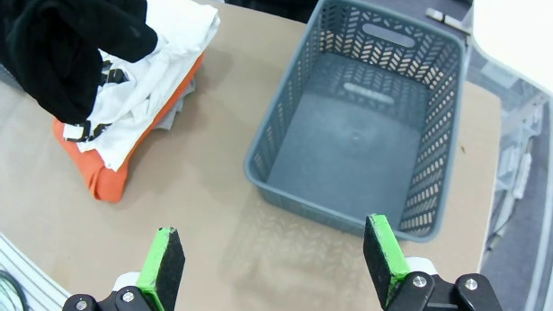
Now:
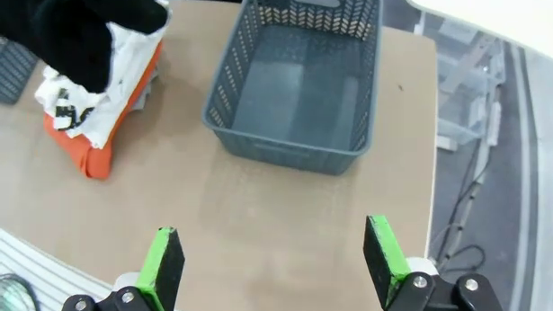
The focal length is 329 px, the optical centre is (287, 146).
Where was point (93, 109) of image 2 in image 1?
[109, 124]
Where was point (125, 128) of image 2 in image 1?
[146, 147]
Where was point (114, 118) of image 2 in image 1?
[135, 137]
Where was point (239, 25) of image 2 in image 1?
[300, 54]
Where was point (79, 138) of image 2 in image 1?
[91, 154]
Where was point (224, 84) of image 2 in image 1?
[273, 124]
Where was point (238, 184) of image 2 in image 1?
[271, 238]
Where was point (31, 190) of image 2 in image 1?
[31, 195]
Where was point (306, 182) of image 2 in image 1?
[348, 247]
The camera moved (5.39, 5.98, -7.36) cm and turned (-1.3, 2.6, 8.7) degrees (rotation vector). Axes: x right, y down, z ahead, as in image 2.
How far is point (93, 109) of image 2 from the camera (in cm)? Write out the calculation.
Match in image 1: (109, 124)
Lens distortion: too large to triangulate
Depth ≈ 47.2 cm
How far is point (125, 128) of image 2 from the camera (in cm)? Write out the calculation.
Match in image 1: (146, 147)
Lens distortion: too large to triangulate
Depth ≈ 55.2 cm
